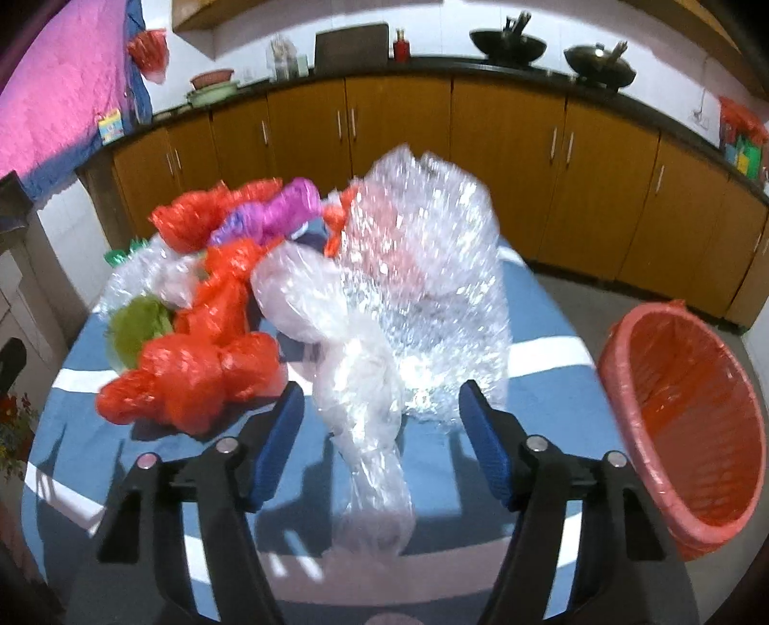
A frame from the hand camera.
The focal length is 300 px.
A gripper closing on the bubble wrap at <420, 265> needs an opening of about 9.5 centimeters.
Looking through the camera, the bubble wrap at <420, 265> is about 18.0 centimeters away.
